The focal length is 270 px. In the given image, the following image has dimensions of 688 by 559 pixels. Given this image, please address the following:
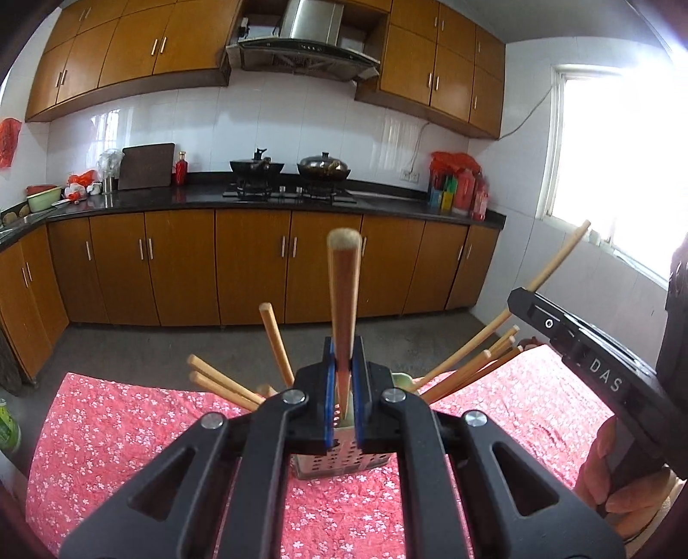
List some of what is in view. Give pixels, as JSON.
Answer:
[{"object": "red floral worktop", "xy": [107, 430]}]

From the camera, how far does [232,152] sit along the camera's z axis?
1.489 metres

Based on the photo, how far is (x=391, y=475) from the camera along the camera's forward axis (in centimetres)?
29.0

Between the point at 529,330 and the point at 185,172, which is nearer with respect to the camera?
the point at 185,172

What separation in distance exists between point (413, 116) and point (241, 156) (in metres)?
1.340

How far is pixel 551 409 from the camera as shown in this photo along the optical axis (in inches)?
15.76

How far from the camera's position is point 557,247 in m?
1.311

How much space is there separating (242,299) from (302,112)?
4.210 feet

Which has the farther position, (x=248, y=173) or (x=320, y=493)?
(x=248, y=173)

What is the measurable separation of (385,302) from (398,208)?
61.1 cm

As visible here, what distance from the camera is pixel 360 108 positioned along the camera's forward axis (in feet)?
5.288

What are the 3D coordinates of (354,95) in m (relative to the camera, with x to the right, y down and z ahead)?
(0.078, -1.328, 1.555)

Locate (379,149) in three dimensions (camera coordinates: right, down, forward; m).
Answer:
(0.272, -0.980, 1.797)

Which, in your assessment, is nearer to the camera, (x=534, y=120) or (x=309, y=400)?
(x=309, y=400)

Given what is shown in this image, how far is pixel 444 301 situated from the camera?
1.888 metres

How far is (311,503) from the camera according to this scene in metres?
0.239

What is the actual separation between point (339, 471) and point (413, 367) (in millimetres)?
1221

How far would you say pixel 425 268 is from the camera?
1.681 m
